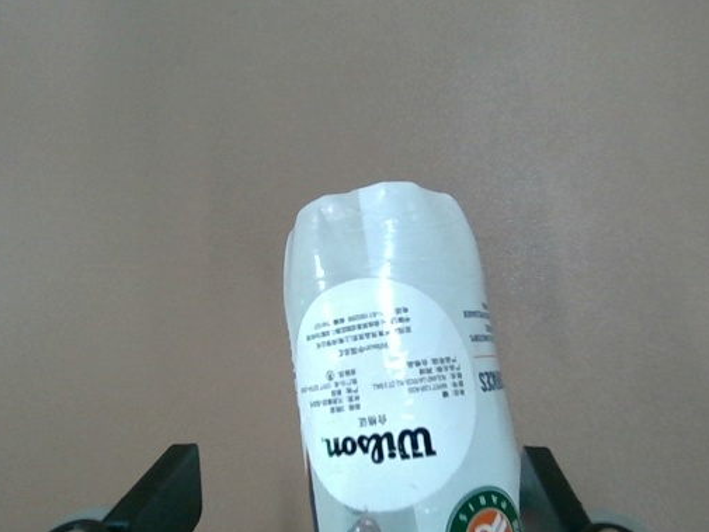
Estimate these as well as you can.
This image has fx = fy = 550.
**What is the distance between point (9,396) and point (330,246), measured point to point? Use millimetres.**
approx. 213 millimetres

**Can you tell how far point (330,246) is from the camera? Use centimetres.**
approx. 18.2 centimetres

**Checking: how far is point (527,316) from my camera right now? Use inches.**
approx. 9.0 inches

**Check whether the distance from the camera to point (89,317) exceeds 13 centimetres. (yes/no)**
yes

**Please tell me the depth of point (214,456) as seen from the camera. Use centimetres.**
approx. 25.3 centimetres

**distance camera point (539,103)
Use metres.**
approx. 0.246 metres

